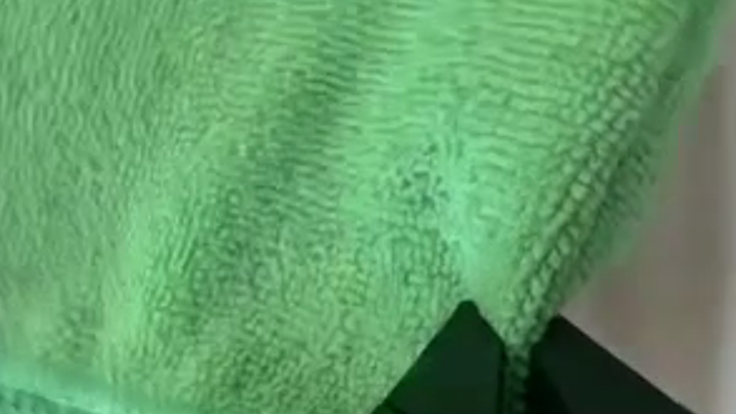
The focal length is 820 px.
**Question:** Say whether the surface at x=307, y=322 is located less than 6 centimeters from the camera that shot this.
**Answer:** no

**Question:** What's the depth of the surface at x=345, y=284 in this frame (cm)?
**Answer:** 13.3 centimeters

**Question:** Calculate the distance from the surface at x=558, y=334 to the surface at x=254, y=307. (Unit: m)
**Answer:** 0.062 meters

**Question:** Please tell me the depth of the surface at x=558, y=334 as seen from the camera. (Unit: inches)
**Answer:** 3.6 inches

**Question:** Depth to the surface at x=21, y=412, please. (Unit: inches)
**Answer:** 5.6 inches

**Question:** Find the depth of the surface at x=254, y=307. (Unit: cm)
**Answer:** 13.9 centimeters

